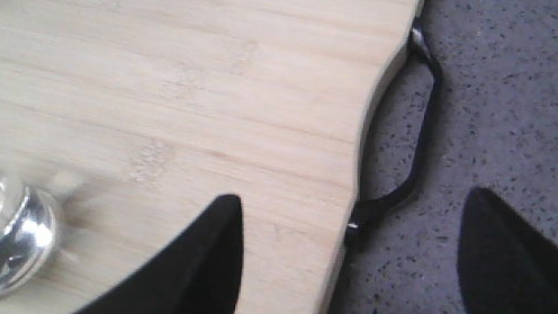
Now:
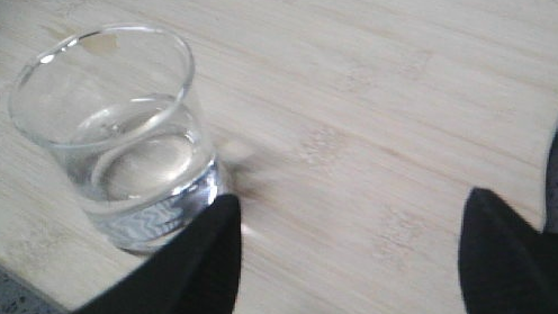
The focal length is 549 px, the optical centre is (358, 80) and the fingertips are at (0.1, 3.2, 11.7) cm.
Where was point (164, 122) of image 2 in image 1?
out of view
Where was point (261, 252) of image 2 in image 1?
[94, 279]
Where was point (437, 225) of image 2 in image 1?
[258, 218]
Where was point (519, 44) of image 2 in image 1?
[338, 18]
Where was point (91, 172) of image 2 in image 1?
out of view
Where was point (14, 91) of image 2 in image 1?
out of view
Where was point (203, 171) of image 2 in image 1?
[17, 213]
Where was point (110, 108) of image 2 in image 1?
out of view
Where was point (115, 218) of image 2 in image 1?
out of view
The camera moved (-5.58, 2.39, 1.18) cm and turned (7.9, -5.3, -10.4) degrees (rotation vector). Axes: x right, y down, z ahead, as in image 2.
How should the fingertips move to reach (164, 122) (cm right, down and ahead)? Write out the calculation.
In image 1: out of view, so can't triangulate
Estimated depth ≈ 14.8 cm
Right of the camera = (x − centre x) × depth ÷ focal length = (164 − 358) × 14.8 ÷ 549 = -5.2 cm
Down from the camera = (y − centre y) × depth ÷ focal length = (122 − 80) × 14.8 ÷ 549 = 1.1 cm
From the fingertips = (right, down, depth) − fingertips = (-5.2, 1.1, 14.8) − (0.1, 3.2, 11.7) = (-5.3, -2.1, 3.1) cm
Between the fingers? no
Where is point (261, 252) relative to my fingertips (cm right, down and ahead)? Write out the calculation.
In image 1: (94, 279)
Lens distortion: small
Corrected for the turn = (94, 279) rotated by (-7.9, 5.3, 10.4) degrees = (103, 310)
Disparity in x = 103 − 261 = -158 px
Pixels from centre = 103 − 358 = -255 px
Depth = (focal length × move right − pixels from centre × move ahead) ÷ disparity = (549 × (-5.58) − (-255) × 1.18) ÷ (-158) = (-3063.42 − (-300.9)) ÷ (-158) = -2762.52 ÷ (-158) = 17.5 cm
Right of the camera = (x − centre x) × depth ÷ focal length = (261 − 358) × 17.5 ÷ 549 = -3.1 cm
Down from the camera = (y − centre y) × depth ÷ focal length = (252 − 80) × 17.5 ÷ 549 = 5.5 cm
From the fingertips = (right, down, depth) − fingertips = (-3.1, 5.5, 17.5) − (0.1, 3.2, 11.7) = (-3.2, 2.3, 5.8) cm
Between the fingers? no
